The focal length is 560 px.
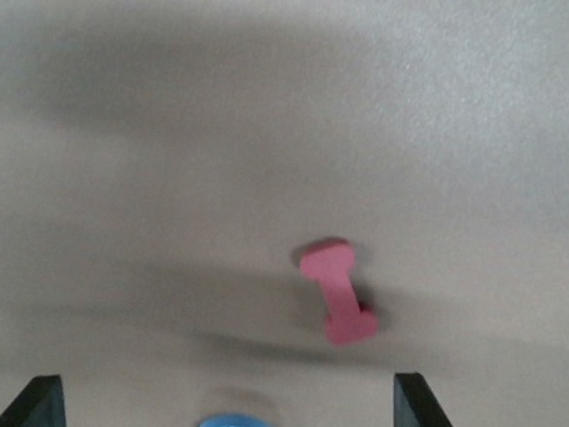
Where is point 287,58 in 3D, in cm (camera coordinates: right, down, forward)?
(0.1, -4.5, 16.0)

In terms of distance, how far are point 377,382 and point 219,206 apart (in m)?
0.077

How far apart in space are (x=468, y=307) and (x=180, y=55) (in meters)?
0.117

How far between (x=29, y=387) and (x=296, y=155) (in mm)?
94

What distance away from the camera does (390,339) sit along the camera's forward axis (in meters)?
0.181

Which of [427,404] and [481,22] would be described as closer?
[427,404]

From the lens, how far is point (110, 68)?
162 millimetres

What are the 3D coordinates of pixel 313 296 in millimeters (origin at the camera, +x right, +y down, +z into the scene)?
(9, 26, 179)

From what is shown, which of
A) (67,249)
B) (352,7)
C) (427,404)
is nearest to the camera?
(427,404)

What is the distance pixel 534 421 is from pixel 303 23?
0.480 feet

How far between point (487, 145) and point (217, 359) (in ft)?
0.353

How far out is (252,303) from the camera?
18.0 centimetres

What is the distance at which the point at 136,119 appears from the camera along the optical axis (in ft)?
0.543

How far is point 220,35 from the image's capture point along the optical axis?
15.9 centimetres

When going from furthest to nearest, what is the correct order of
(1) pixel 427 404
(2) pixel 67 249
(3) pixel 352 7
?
1. (2) pixel 67 249
2. (3) pixel 352 7
3. (1) pixel 427 404

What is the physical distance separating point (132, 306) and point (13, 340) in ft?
0.141

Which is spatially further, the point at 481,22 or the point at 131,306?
the point at 131,306

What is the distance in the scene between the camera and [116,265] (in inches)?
6.99

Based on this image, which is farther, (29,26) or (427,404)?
(29,26)

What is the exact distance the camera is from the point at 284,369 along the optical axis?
18.5cm

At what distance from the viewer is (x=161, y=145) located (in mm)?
167

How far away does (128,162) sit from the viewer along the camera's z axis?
16.9 centimetres

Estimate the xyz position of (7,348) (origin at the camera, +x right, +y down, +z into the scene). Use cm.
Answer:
(-9.2, 4.5, 18.6)
